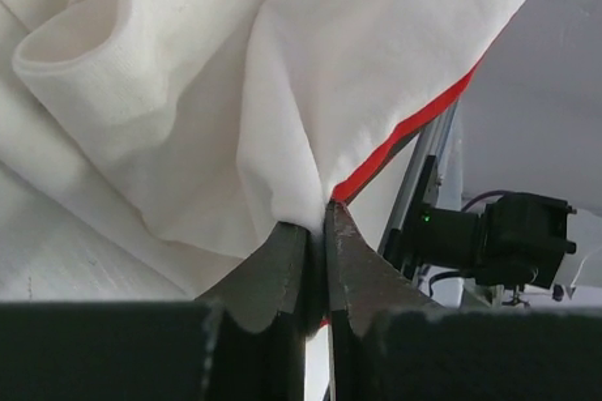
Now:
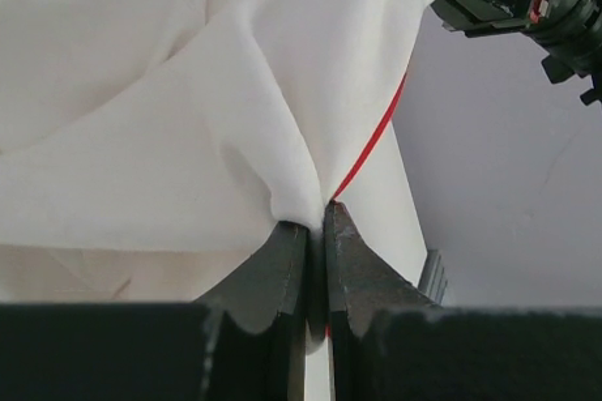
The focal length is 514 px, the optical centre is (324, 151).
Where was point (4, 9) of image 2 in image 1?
out of view
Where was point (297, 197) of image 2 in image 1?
moved
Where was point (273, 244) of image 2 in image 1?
on the gripper
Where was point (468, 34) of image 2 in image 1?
moved
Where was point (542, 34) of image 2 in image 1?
moved
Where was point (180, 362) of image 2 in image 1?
on the gripper
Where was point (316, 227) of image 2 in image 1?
on the gripper
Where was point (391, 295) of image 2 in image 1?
on the gripper
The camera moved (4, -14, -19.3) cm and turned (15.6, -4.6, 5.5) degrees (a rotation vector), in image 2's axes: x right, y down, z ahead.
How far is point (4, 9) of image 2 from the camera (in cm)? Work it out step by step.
Match in image 1: out of view, so can't triangulate
Estimated depth ≈ 25.8 cm
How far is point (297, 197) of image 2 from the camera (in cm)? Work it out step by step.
Match in image 1: it moved, so can't triangulate
Estimated depth ≈ 12.3 cm
